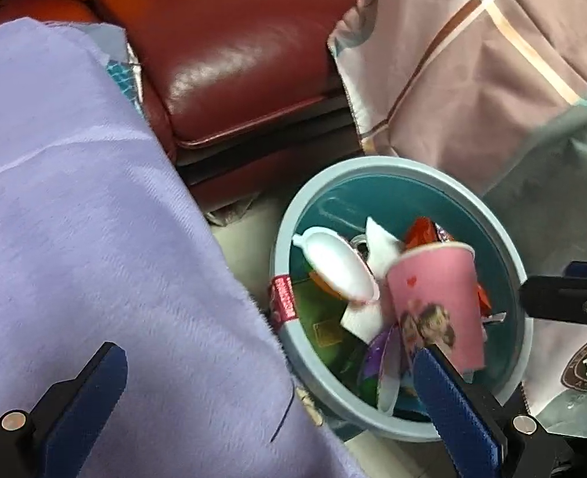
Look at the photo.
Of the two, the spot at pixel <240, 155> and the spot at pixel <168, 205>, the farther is the spot at pixel <240, 155>.
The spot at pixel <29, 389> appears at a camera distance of 10.7 centimetres.
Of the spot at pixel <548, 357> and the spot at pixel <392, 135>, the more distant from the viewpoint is the spot at pixel <392, 135>.
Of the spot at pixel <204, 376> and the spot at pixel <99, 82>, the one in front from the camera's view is the spot at pixel <204, 376>.
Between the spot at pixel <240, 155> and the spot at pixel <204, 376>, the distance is 42.0 centimetres.
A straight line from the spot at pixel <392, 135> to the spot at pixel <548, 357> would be 26.1 centimetres long.
